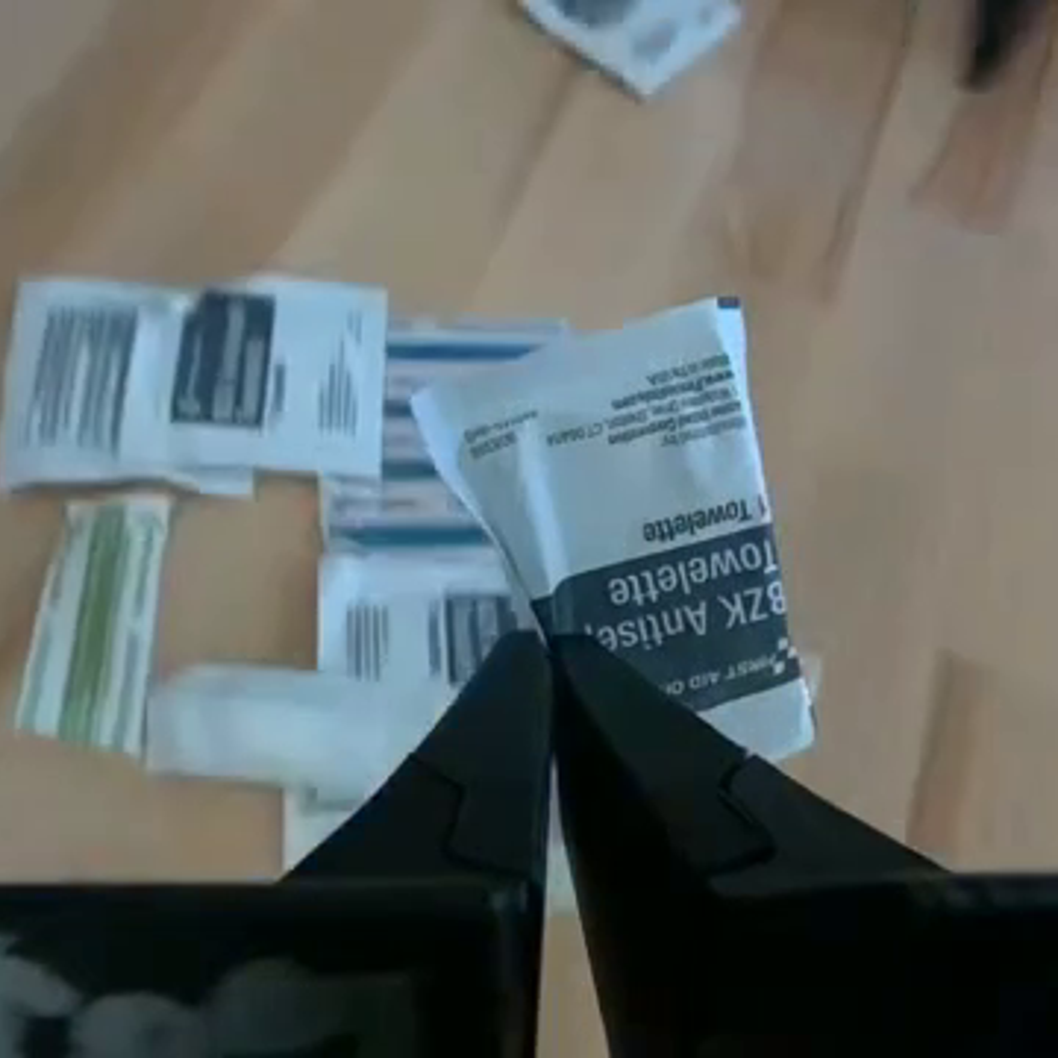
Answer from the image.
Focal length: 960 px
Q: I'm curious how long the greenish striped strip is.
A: 2 inches
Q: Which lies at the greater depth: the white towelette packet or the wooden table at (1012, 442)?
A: the wooden table
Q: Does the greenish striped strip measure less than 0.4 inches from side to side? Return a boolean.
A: false
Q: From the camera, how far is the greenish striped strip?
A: 8 inches
